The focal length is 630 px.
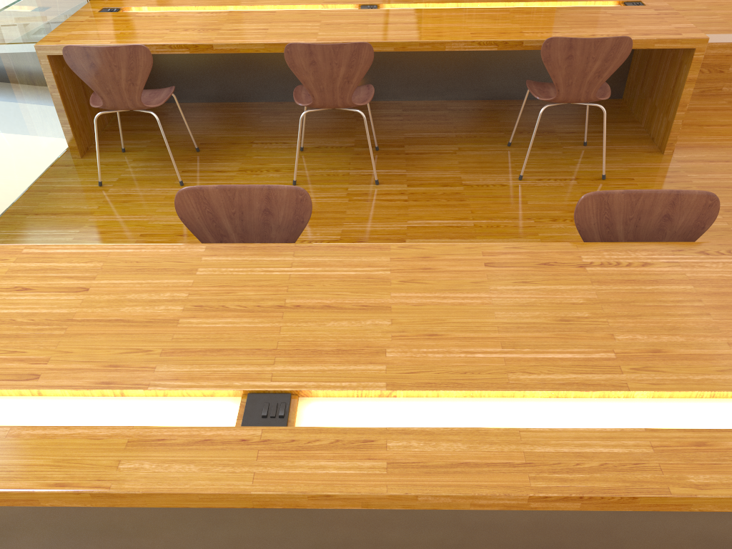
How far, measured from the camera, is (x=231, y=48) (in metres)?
3.02

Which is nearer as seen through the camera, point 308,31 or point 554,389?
point 554,389

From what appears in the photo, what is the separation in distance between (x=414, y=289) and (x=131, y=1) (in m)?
2.94

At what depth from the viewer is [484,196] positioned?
303 centimetres

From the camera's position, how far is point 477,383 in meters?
1.31

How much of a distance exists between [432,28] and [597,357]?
224cm

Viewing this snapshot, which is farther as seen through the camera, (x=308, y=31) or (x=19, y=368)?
(x=308, y=31)

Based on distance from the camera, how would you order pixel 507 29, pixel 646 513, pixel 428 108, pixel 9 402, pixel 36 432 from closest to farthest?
pixel 646 513 < pixel 36 432 < pixel 9 402 < pixel 507 29 < pixel 428 108

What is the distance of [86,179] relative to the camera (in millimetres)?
3225

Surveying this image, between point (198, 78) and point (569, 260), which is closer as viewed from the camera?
point (569, 260)

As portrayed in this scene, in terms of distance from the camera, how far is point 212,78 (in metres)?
3.86

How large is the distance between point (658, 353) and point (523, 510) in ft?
1.57

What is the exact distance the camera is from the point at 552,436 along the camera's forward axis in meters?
1.20

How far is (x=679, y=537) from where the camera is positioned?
3.95ft

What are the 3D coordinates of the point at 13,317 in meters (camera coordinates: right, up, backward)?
(-0.83, -0.10, -1.50)

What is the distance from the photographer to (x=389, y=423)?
4.14ft

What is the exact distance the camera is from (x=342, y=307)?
1.50 m

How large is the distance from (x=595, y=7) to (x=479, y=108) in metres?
0.82

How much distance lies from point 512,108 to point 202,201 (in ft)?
8.35

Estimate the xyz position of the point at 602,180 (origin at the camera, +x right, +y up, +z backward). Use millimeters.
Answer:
(1168, 463, -3126)

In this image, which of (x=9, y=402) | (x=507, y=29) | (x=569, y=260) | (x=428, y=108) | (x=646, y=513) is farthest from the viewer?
(x=428, y=108)

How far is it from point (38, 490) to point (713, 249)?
5.40 ft

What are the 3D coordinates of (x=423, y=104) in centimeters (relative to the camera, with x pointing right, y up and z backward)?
(35, 104, -388)
